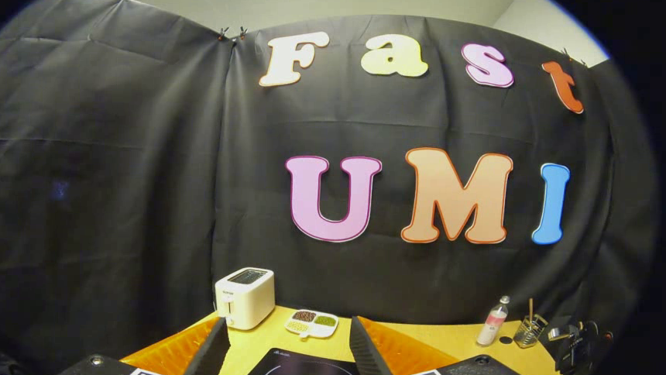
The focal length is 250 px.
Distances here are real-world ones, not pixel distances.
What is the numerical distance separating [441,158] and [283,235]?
578mm

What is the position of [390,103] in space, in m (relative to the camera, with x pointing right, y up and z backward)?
(0.193, 0.307, -0.745)

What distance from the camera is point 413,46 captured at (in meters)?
0.739

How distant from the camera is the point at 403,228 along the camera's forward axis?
706 millimetres

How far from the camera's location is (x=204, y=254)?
776 mm

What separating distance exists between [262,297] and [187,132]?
69.1cm

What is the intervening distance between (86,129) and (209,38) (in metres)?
0.750

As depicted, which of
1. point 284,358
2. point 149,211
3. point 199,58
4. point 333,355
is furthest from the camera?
point 199,58

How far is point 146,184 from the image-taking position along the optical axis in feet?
2.003

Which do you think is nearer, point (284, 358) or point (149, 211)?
point (284, 358)

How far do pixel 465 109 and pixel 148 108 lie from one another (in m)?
1.026

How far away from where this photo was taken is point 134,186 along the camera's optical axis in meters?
0.570

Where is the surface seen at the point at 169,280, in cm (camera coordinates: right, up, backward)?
(-53.6, -34.8, -63.4)

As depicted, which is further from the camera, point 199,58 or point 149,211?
point 199,58

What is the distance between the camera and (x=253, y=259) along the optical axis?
81.7cm

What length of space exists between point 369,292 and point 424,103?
700 millimetres

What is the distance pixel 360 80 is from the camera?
2.576 feet

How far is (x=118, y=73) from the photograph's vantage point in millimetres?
495

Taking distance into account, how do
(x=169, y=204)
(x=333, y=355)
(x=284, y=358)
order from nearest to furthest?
(x=284, y=358)
(x=333, y=355)
(x=169, y=204)

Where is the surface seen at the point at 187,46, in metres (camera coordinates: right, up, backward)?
(-0.558, 0.702, -0.745)

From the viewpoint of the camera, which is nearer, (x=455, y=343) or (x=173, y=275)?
(x=455, y=343)

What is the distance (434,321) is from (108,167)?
1173mm

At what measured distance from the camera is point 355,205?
0.747 m
